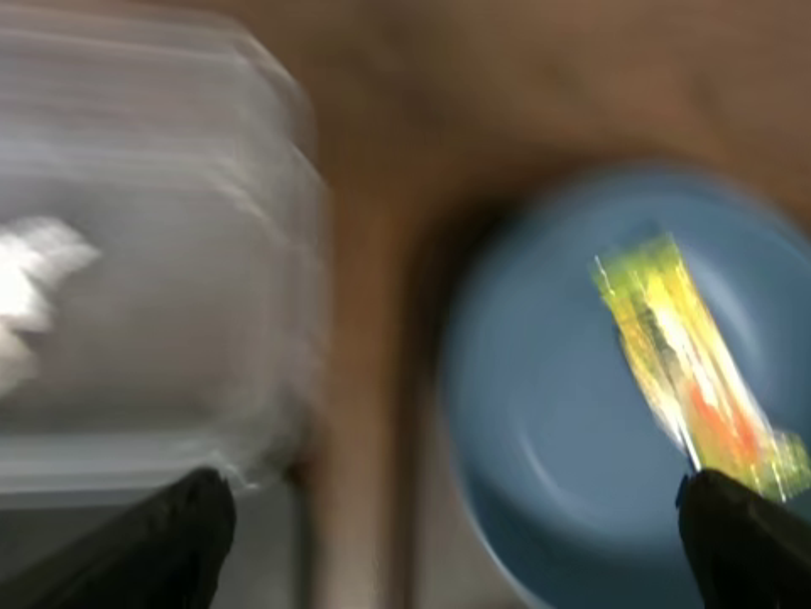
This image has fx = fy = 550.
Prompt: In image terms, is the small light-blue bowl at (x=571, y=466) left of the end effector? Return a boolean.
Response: False

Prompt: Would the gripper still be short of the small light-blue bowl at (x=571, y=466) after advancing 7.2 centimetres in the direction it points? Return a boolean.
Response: True

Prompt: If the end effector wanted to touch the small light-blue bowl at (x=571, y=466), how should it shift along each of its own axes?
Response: Right by 5.8 centimetres, down by 11.6 centimetres, forward by 13.6 centimetres

